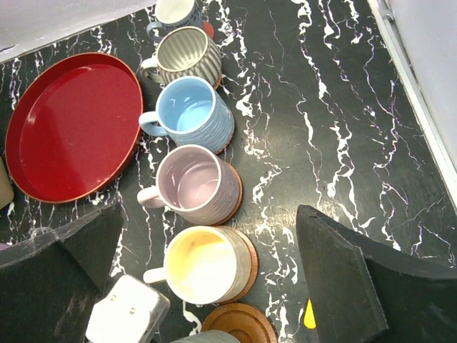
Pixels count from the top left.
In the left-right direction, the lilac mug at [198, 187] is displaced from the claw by 2.7cm to the left.
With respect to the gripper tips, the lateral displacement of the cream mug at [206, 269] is 1.3cm to the left.
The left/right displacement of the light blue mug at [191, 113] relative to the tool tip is 3.7cm to the left.
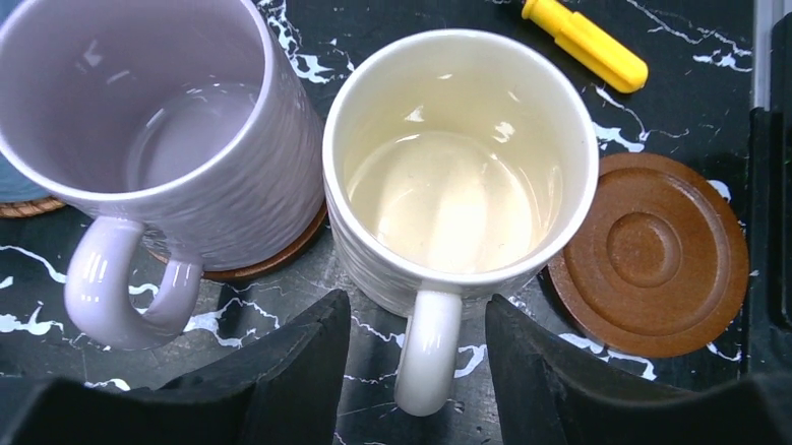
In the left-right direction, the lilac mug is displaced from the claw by 12.7cm to the left.
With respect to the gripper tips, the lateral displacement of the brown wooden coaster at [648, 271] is 12.1cm to the right.
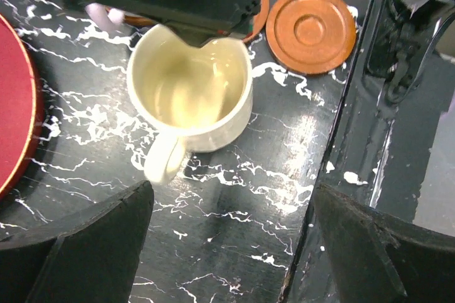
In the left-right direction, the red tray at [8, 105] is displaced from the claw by 26.9cm to the left.
